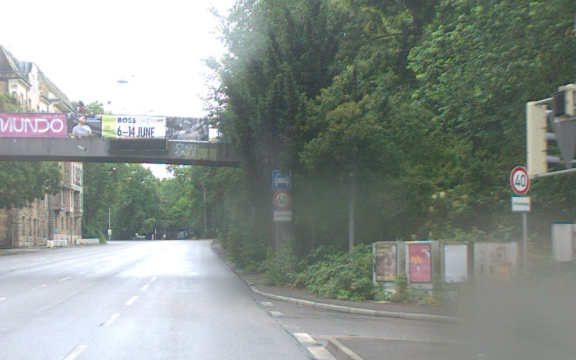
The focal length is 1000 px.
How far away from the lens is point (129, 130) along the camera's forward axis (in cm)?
4213

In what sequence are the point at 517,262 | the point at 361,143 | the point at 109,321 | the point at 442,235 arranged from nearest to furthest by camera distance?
the point at 109,321 → the point at 517,262 → the point at 442,235 → the point at 361,143

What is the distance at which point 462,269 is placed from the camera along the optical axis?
23.5m

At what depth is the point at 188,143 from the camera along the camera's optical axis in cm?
4266

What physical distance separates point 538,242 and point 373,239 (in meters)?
5.44

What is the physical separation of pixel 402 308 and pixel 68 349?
10440 mm

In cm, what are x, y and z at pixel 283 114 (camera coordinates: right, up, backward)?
(-16, 193, -3098)

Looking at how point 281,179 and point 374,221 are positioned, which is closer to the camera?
point 374,221

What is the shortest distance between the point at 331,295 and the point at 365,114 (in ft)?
29.4

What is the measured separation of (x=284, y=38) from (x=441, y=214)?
828 centimetres

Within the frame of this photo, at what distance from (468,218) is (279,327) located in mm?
11945

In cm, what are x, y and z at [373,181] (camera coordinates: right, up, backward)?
(254, -4, -3000)

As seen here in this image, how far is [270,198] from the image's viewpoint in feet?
108

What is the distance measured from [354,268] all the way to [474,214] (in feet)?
15.2

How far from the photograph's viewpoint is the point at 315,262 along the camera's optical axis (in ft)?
96.9

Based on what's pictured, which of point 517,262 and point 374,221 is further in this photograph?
point 374,221

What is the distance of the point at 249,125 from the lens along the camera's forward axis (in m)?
32.3

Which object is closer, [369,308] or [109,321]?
[109,321]

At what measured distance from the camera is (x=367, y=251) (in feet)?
89.3

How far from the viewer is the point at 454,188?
29.8 m

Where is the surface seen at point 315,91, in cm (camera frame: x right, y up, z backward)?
(90, 274, -3283)

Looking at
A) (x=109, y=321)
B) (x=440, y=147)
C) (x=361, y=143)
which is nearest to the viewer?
(x=109, y=321)

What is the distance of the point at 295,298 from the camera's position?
2523 centimetres
